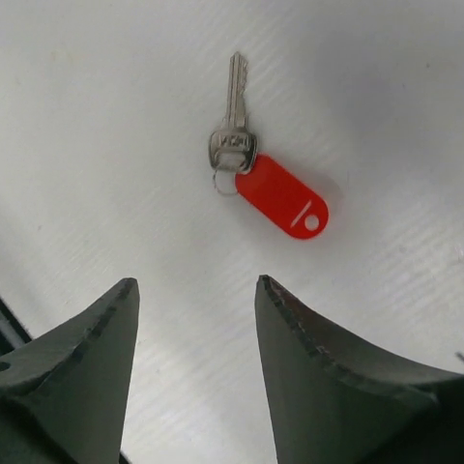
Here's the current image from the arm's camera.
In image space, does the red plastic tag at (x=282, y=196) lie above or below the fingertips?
Above
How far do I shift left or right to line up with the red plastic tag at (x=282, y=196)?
3.9 cm right
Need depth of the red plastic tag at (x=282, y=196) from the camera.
Roughly 19.0 cm
